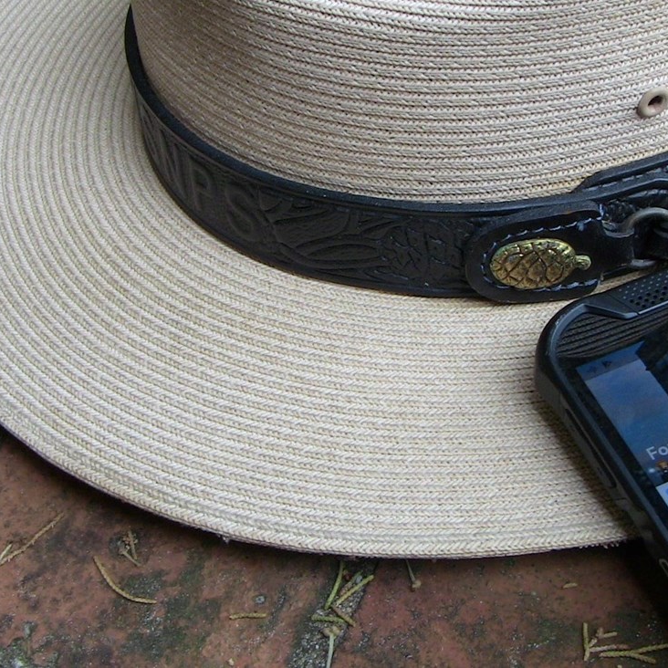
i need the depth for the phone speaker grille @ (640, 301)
43.3 centimetres.
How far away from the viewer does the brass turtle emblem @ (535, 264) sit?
43.1 centimetres.
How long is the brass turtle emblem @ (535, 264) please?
2.6 centimetres.
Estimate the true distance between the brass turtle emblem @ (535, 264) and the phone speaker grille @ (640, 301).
2.9 centimetres.
